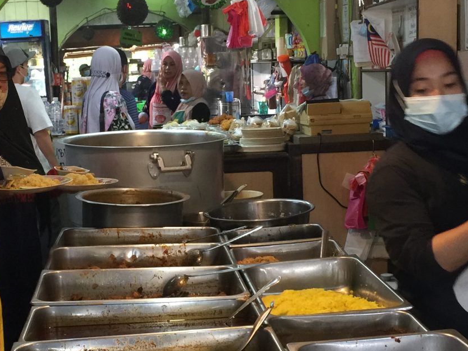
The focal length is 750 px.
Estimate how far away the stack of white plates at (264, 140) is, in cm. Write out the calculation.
Edges: (239, 139), (288, 139)
Actual size across the view: about 33.6 cm
Size in the image = 288 - 239 = 49 px
Depth = focal length * actual size / size in the image = 750 * 33.6 / 49 = 514.3 cm
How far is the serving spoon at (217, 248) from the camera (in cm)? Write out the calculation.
Edges: (170, 250), (261, 228)
Actual size across the view: about 37.0 cm
Size in the image = sqrt((261 - 170)^2 + (250 - 228)^2) = 94 px
Depth = focal length * actual size / size in the image = 750 * 37.0 / 94 = 295.2 cm
